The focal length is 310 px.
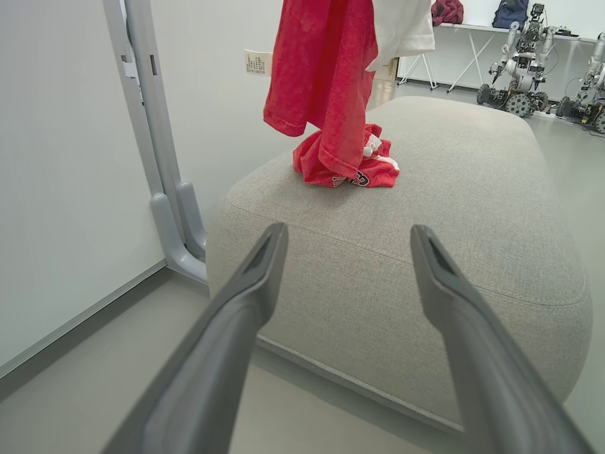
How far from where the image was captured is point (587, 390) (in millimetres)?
527

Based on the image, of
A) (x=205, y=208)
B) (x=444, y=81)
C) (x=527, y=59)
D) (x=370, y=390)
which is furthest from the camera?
(x=444, y=81)

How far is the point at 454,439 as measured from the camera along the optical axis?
48.2 centimetres

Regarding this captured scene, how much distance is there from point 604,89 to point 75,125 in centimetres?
370.5

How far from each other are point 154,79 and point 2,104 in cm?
24.1

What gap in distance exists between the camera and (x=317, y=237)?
0.407 meters

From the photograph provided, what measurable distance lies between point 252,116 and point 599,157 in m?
2.233

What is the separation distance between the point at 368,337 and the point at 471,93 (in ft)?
13.447

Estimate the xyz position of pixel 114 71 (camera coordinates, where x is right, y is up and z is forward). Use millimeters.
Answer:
(-317, 264, 538)

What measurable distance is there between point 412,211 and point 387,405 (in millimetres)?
304

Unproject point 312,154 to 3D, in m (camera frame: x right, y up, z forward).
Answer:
(0.014, 0.102, 0.431)

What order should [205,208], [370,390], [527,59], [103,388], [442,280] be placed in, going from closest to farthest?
[442,280] → [370,390] → [103,388] → [205,208] → [527,59]

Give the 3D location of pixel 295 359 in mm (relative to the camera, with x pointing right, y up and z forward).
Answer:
(-10, -219, 517)

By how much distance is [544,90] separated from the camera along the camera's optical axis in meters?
3.047

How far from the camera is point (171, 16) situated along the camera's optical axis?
23.01 inches

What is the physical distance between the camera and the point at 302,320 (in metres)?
0.441

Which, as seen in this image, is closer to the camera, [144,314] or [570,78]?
[144,314]

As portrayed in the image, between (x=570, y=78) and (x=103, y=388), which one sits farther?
(x=570, y=78)

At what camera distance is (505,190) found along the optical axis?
1.490 ft

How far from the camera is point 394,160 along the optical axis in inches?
19.72

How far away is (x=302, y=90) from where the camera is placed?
365 mm

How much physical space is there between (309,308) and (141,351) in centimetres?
40.1

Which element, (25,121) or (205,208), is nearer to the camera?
(25,121)
